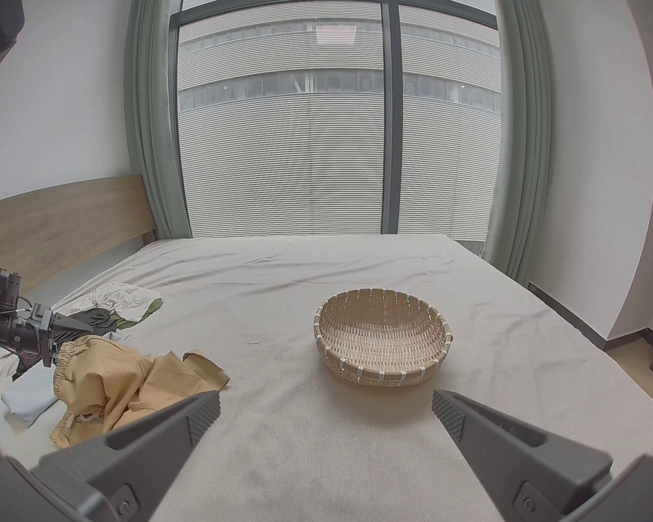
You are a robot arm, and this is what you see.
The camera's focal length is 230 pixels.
Question: From the camera's viewpoint, is the surface at (251, 478) closer in than the surface at (286, 407)?
Answer: Yep.

Question: Estimate how far from the lens the surface at (340, 437) is. Report lengths in centimetres. Round it. Just the number.
Answer: 28

Question: Need depth of the surface at (260, 106) from the camera. Report lengths in centimetres. Round it. Just the number.
Answer: 127

